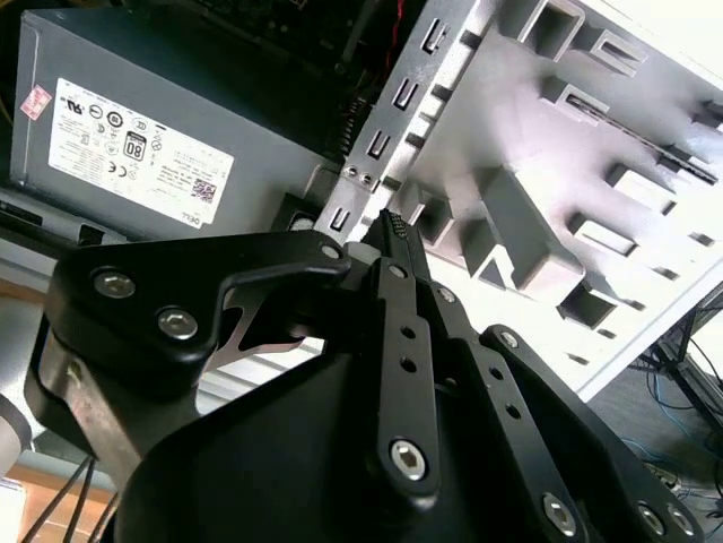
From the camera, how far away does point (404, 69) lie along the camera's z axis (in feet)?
0.540

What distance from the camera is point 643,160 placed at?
1.124ft

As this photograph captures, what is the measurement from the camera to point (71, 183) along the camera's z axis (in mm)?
209

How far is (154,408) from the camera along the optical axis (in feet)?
0.235

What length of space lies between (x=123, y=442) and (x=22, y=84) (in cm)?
19.1

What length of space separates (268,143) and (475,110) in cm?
19.4

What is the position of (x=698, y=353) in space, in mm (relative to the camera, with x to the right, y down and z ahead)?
(942, 238, 1231)

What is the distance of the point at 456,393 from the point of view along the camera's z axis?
3.79 inches

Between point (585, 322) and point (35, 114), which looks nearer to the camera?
point (35, 114)

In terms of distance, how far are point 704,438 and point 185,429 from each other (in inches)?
87.19

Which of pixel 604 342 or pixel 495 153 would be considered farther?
pixel 604 342

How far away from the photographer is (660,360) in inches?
44.22

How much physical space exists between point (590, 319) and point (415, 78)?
1.011 ft

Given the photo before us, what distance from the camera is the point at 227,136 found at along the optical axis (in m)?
0.195

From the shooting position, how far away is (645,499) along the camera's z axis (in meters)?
0.081

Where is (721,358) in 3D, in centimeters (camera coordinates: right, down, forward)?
(105.7, 26.4, 129.5)

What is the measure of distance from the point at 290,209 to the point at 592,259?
30.2 centimetres

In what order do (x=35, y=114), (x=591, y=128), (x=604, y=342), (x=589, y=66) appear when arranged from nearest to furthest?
(x=35, y=114) < (x=589, y=66) < (x=591, y=128) < (x=604, y=342)

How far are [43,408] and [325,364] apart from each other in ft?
0.182

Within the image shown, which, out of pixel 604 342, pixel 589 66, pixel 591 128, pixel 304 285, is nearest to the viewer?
pixel 304 285

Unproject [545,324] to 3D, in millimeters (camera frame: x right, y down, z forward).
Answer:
(181, 55, 438)

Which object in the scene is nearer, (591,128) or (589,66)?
(589,66)

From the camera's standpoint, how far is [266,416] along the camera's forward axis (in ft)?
0.230
